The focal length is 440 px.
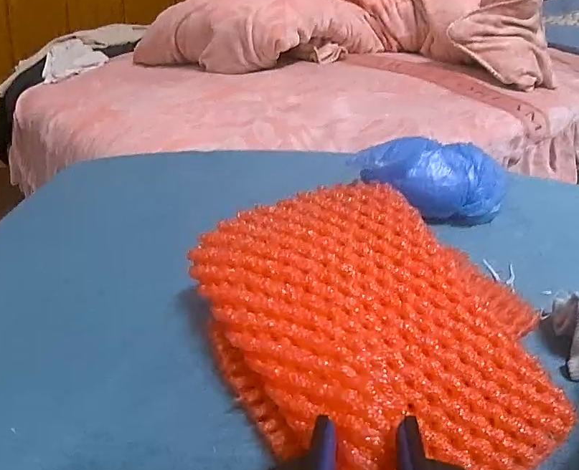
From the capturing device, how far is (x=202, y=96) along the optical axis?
70.8 centimetres

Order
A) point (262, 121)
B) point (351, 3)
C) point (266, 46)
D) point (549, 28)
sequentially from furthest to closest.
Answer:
point (549, 28) > point (351, 3) > point (266, 46) > point (262, 121)

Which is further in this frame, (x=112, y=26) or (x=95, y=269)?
(x=112, y=26)

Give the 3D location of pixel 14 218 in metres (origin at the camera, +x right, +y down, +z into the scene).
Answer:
(-0.229, -0.026, 0.317)

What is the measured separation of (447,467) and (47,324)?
0.20m

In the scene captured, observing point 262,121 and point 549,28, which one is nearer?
point 262,121

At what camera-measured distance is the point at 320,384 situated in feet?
0.42

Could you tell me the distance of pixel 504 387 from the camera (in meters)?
0.12

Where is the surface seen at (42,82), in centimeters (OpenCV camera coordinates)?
(-78.1, -51.2, 117.4)

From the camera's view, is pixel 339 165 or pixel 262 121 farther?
pixel 262 121

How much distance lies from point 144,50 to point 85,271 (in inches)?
39.86

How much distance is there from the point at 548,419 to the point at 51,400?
0.649ft

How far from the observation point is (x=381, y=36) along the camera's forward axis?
1.08 m

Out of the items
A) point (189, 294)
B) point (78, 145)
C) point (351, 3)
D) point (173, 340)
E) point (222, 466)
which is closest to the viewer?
point (222, 466)

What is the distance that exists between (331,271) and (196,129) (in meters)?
0.44

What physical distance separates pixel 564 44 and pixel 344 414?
1.92m

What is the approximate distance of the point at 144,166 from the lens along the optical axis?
36.6cm

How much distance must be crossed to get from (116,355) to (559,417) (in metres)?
0.18

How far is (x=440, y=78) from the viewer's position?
2.823 ft

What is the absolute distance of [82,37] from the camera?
1356mm

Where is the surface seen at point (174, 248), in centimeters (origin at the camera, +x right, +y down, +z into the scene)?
(-6.7, 0.6, 25.4)

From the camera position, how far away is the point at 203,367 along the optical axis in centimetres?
17.6

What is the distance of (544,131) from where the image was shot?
30.16 inches
